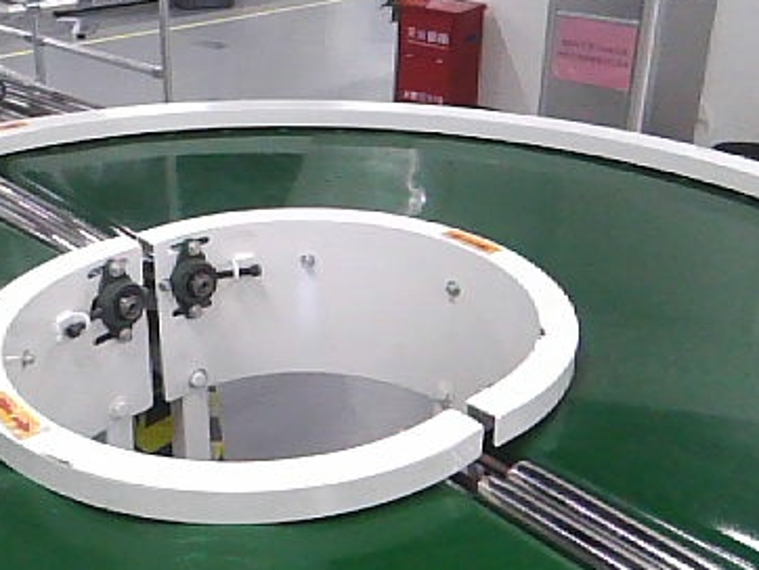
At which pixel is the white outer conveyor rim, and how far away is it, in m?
(411, 126), 1.795 m
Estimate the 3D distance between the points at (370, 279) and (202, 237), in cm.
22.5
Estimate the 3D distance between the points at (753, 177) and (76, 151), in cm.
107.1
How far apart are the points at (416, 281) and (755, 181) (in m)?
0.58
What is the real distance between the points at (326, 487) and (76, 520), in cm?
20.5
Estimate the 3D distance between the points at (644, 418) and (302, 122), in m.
1.01
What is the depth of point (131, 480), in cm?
82.3
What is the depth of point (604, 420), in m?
0.98
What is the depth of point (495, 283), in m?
1.21
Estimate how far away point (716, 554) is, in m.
0.82
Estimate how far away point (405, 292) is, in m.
1.33
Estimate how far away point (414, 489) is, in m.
0.85
